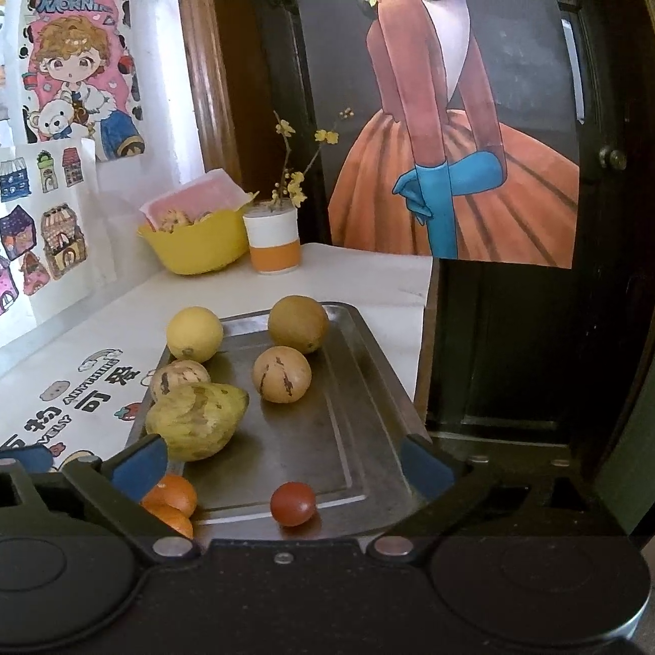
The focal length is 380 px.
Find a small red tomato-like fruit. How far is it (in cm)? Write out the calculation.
Pixel: (292, 503)
Edges: (269, 508), (316, 501)
Apparent size = sqrt((316 - 269)^2 + (508 - 501)^2) = 48 px
Physical size ≈ 2.5 cm
Depth = focal length * physical size / apparent size = 380 * 2.5 / 48 = 19.8 cm
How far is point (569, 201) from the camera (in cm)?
59.5
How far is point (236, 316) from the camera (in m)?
0.420
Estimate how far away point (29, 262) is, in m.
0.416
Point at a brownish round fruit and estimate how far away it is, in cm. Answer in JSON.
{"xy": [298, 324], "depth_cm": 32.4}
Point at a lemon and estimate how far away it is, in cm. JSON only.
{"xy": [194, 334], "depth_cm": 34.1}
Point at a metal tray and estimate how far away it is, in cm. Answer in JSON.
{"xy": [361, 363], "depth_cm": 31.4}
